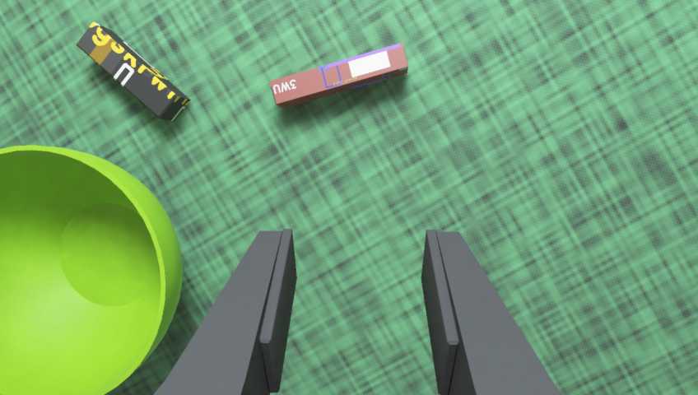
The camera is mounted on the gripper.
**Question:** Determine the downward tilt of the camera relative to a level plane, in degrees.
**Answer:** 83 degrees

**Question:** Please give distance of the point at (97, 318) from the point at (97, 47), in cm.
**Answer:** 14.2 cm

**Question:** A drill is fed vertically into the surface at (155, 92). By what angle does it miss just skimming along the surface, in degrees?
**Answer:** 90 degrees

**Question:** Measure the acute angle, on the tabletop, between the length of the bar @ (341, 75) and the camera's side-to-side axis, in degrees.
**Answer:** 15 degrees

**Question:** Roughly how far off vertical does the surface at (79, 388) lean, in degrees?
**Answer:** 7 degrees

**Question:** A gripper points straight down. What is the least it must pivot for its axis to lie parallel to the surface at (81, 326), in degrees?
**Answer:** 44 degrees

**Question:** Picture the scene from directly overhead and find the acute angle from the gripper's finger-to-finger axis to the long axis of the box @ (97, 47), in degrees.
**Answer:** 41 degrees

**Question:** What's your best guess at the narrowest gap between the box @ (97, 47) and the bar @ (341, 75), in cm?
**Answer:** 4.8 cm

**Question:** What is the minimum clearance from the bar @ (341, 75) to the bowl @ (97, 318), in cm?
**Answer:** 7.2 cm

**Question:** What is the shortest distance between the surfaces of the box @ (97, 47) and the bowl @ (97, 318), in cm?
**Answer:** 3.2 cm

